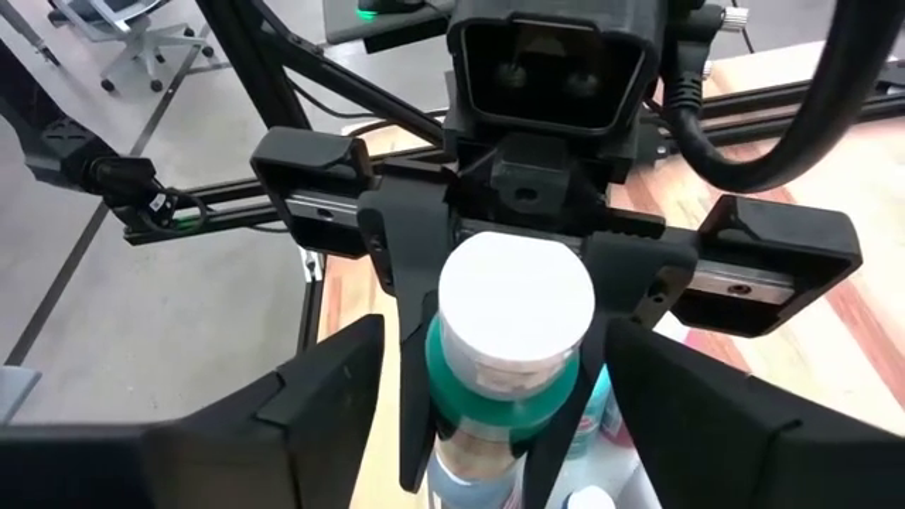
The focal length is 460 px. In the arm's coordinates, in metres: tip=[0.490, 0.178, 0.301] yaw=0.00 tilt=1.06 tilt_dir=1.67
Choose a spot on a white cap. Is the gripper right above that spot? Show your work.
White cap: at (516, 287)
Where the gripper would land: (497, 336)
Gap right in the image ≈ 0.006 m
Gap up in the image ≈ -0.010 m (measured parallel to the ground, though from here the point appears above the landing spot)
Image right, in the arm's axes = (cos(yaw), sin(yaw)) = (cos(0.00), sin(0.00)) = (1.000, 0.000)
Image up, in the arm's axes = (-sin(yaw), cos(yaw)) = (0.000, 1.000)
Move = gap right × image right + gap up × image up = 0.006 × (1.000, 0.000) + (-0.010) × (0.000, 1.000) = (0.006, -0.010) m
New position = tip + move = (0.490, 0.178) + (0.006, -0.010) = (0.496, 0.168) m
Length of the move = √(0.006² + (-0.010)²) = 0.012 m
Lined up (within 0.02 m)? 0.012 < 0.02, so yes
